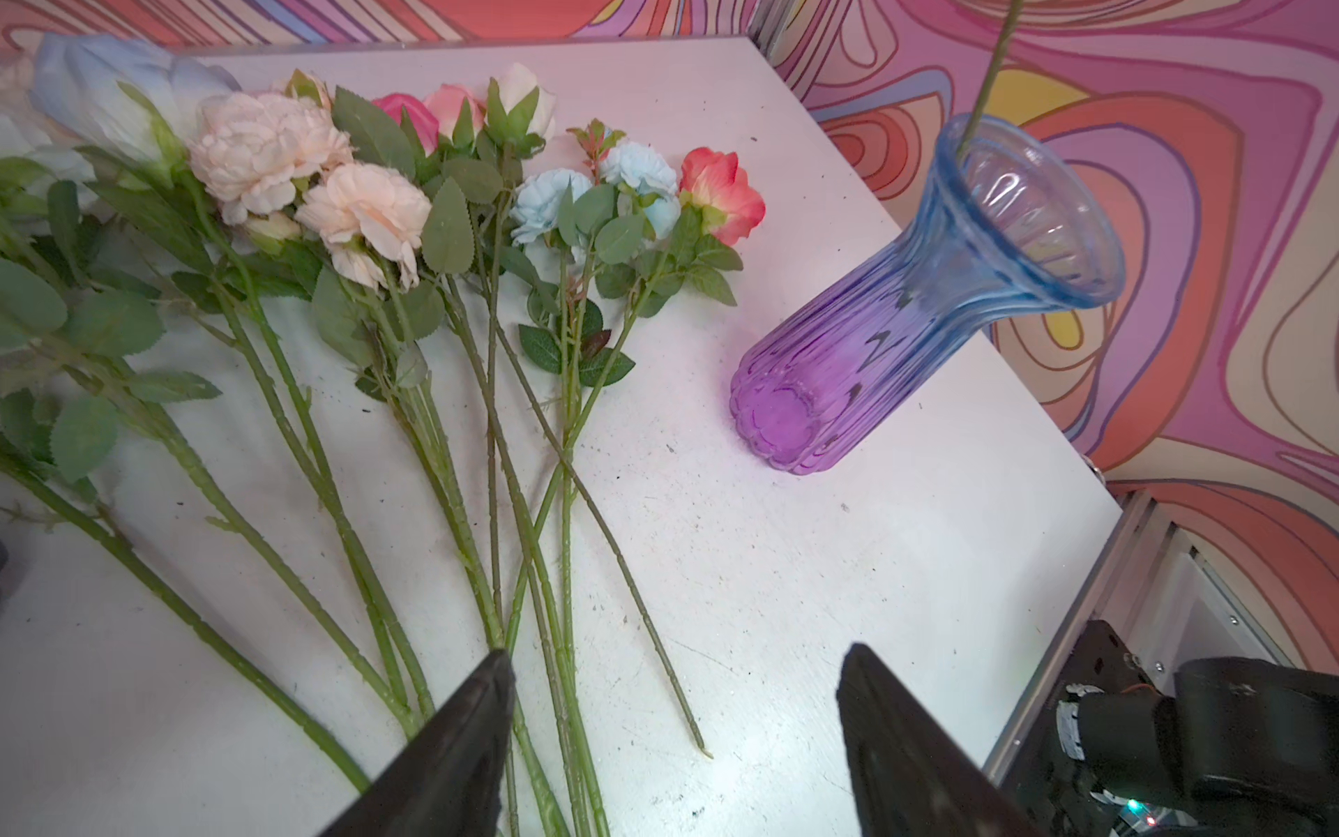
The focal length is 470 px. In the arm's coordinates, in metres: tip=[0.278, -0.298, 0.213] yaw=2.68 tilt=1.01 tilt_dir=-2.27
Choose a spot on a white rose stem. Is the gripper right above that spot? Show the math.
White rose stem: pixel (346, 762)
Where the gripper would land: (547, 684)
Error right in the picture ~ -0.088 m
Error up in the picture ~ -0.029 m
Picture right, in the arm's axes = (cos(yaw), sin(yaw)) = (cos(2.68), sin(2.68)) = (-0.895, 0.445)
Picture up, in the arm's axes = (-sin(yaw), cos(yaw)) = (-0.445, -0.895)
Move = error right * picture right + error up * picture up = -0.088 * (-0.895, 0.445) + (-0.029) * (-0.445, -0.895) = (0.092, -0.013) m
Goal = tip + move = (0.278, -0.298) + (0.092, -0.013) = (0.370, -0.311) m
Length of the move = sqrt(0.092**2 + (-0.013)**2) = 0.093 m
Lined up (within 0.02 m)? 0.093 >= 0.02, so no
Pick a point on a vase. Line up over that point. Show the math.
Vase: pixel (1006, 248)
Where the gripper would land: (547, 684)
Error right in the picture ~ 0.133 m
Error up in the picture ~ 0.137 m
Picture right, in the arm's axes = (cos(yaw), sin(yaw)) = (cos(2.68), sin(2.68)) = (-0.895, 0.445)
Picture up, in the arm's axes = (-sin(yaw), cos(yaw)) = (-0.445, -0.895)
Move = error right * picture right + error up * picture up = 0.133 * (-0.895, 0.445) + 0.137 * (-0.445, -0.895) = (-0.180, -0.063) m
Goal = tip + move = (0.278, -0.298) + (-0.180, -0.063) = (0.098, -0.361) m
Length of the move = sqrt((-0.180)**2 + (-0.063)**2) = 0.191 m
Already lined up (within 0.02 m)? 0.191 >= 0.02, so no
